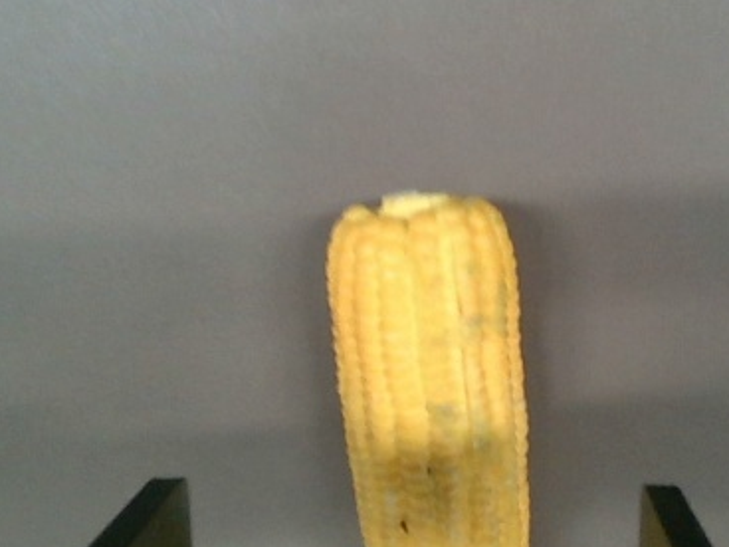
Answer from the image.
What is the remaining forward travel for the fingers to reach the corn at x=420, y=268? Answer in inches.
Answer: About 1.2 inches.
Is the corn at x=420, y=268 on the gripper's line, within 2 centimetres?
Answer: No.
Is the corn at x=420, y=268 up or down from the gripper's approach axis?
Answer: Up.
